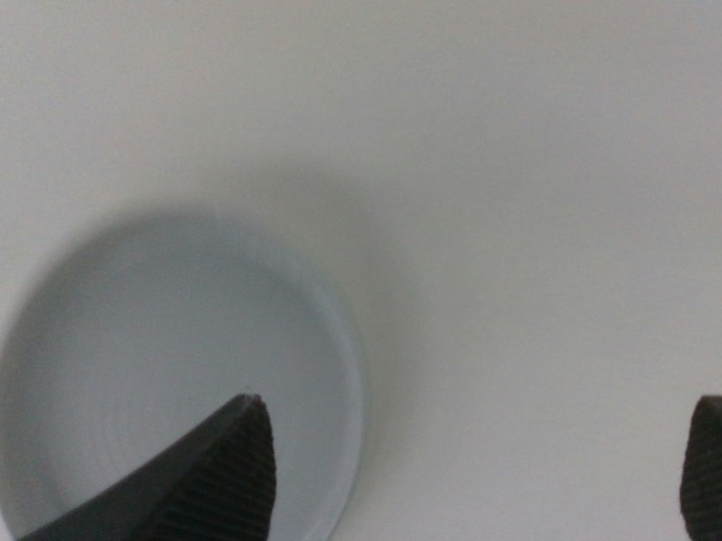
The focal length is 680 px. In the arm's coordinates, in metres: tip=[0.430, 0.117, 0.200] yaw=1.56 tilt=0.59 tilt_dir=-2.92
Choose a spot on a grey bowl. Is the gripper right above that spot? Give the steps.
Grey bowl: at (170, 376)
Spot straight below the gripper: (522, 440)
Offset right in the image ≈ -0.168 m
Offset up in the image ≈ 0.030 m
Image right, in the arm's axes = (cos(yaw), sin(yaw)) = (cos(1.56), sin(1.56)) = (0.011, 1.000)
Image up, in the arm's axes = (-sin(yaw), cos(yaw)) = (-1.000, 0.011)
Move = offset right * image right + offset up * image up = -0.168 * (0.011, 1.000) + 0.030 * (-1.000, 0.011) = (-0.032, -0.168) m
Goal = tip + move = (0.430, 0.117) + (-0.032, -0.168) = (0.398, -0.051) m
Length of the move = sqrt((-0.032)^2 + (-0.168)^2) = 0.171 m
Lined up (within 0.02 m)? 0.171 >= 0.02, so no
